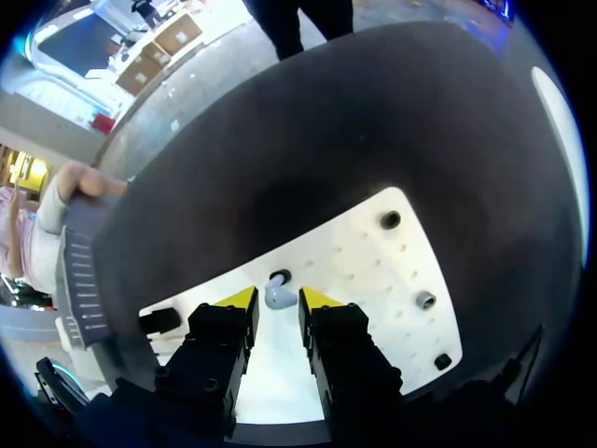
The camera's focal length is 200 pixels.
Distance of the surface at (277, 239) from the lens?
roughly 14.2 centimeters
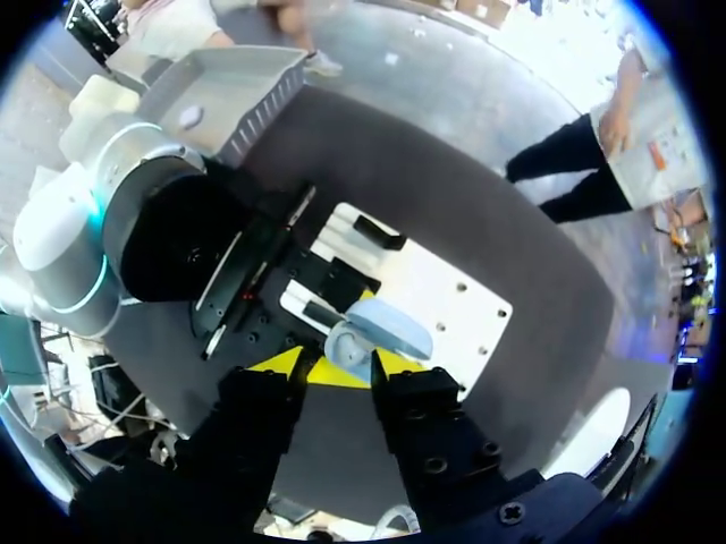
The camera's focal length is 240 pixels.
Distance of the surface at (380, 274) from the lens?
roughly 30.0 centimeters
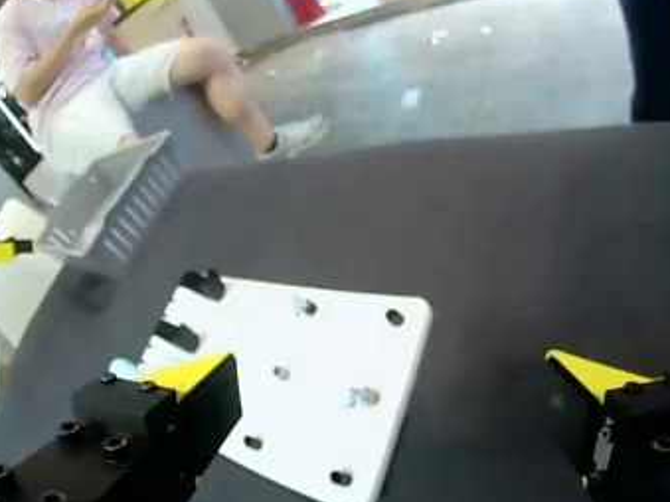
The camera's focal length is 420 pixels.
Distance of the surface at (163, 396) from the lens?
roughly 8.3 centimeters
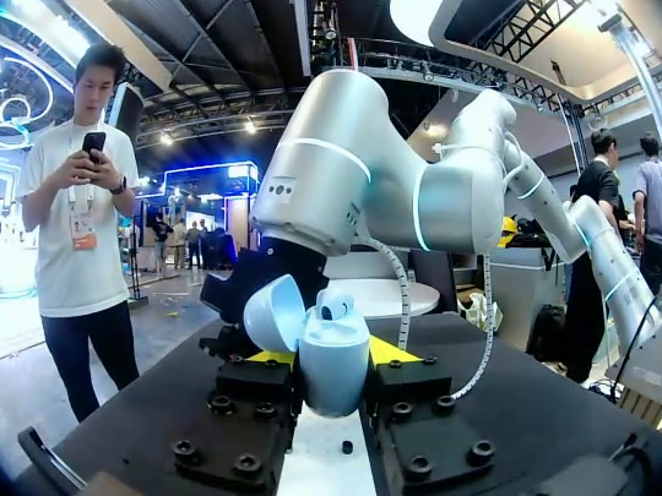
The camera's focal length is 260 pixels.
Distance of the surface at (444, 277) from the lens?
roughly 101.1 centimeters
